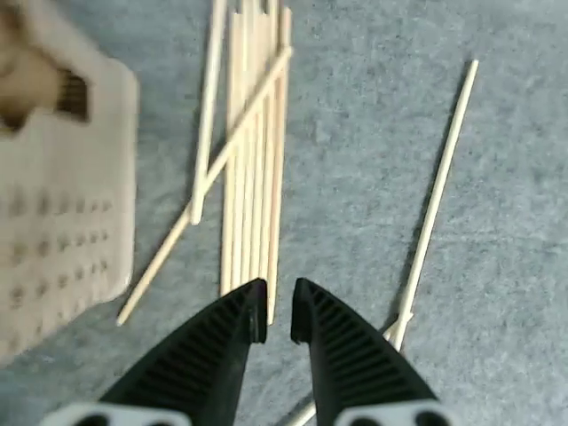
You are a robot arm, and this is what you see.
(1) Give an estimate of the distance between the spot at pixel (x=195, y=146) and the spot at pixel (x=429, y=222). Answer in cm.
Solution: 15.1
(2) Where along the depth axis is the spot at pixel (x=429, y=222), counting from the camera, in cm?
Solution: 25.1
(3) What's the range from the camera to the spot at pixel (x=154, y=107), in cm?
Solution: 23.7
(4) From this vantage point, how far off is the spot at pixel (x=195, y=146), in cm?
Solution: 23.9
